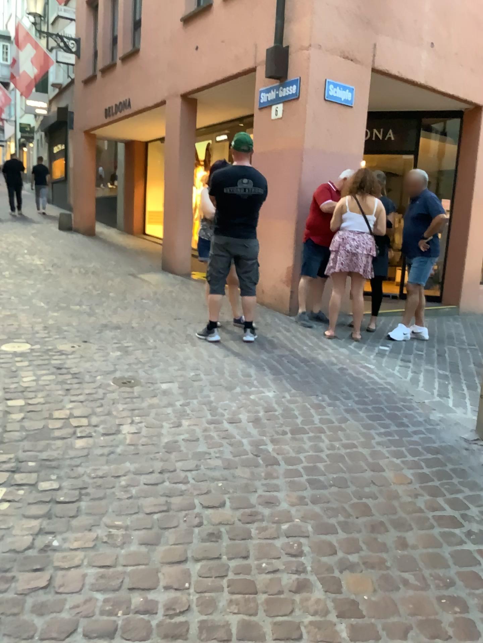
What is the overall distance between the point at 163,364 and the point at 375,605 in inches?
102

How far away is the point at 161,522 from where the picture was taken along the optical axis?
6.78 ft

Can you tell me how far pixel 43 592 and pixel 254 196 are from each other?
3.45m

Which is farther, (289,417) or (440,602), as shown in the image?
(289,417)

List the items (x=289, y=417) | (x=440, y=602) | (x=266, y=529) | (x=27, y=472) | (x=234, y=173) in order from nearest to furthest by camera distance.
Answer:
(x=440, y=602)
(x=266, y=529)
(x=27, y=472)
(x=289, y=417)
(x=234, y=173)

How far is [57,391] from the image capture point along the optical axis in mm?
3312

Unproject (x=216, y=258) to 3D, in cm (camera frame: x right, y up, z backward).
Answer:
(-21, 48, -467)

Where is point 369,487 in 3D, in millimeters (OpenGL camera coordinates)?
(575, -770, -2398)

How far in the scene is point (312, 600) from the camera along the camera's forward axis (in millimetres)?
1701

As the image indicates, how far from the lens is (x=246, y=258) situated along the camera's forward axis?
4.70m

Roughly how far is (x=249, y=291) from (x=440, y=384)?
69.5 inches

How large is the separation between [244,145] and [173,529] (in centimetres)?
339

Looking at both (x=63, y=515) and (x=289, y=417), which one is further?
(x=289, y=417)

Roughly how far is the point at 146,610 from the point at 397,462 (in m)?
1.48

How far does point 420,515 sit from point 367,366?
81.4 inches

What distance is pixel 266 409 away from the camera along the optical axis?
3.26 m

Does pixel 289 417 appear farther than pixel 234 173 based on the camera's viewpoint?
No

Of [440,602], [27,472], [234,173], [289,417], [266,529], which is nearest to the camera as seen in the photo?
[440,602]

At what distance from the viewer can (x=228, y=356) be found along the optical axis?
4.30 metres

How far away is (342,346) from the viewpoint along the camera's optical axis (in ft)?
15.6

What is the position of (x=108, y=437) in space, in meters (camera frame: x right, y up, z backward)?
(-0.68, -0.63, -2.76)

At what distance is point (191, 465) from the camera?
2529mm

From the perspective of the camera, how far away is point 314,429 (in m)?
3.00
